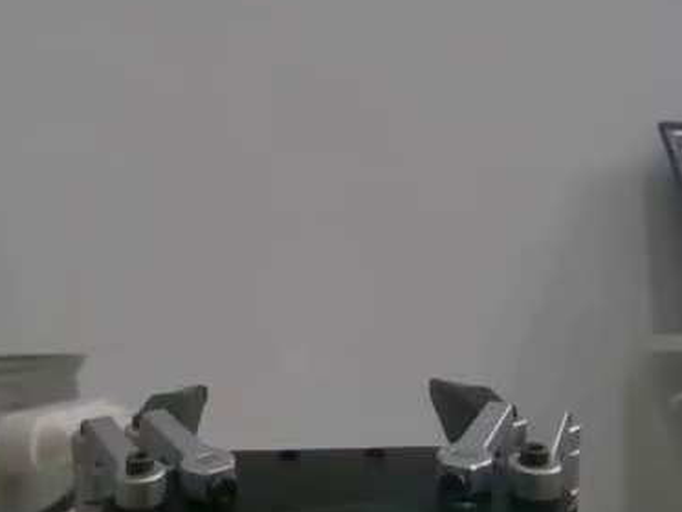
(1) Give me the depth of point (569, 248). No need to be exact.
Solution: 71 centimeters
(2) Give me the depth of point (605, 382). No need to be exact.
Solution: 70 centimeters
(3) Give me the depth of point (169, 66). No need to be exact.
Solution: 66 centimeters
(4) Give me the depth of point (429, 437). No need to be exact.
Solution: 66 centimeters
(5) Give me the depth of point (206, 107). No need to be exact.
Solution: 66 centimeters
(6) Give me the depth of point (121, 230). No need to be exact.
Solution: 63 centimeters
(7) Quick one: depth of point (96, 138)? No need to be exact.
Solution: 64 centimeters
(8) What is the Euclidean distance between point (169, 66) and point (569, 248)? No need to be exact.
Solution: 50 centimeters
